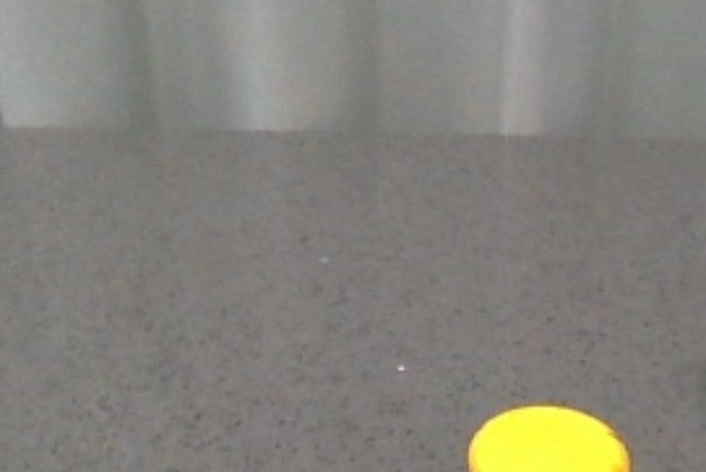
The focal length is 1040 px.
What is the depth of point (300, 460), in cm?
36.4
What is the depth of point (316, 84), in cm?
65.5
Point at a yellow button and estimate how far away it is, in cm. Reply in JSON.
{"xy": [553, 465], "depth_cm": 24.4}
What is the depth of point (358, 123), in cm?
67.5
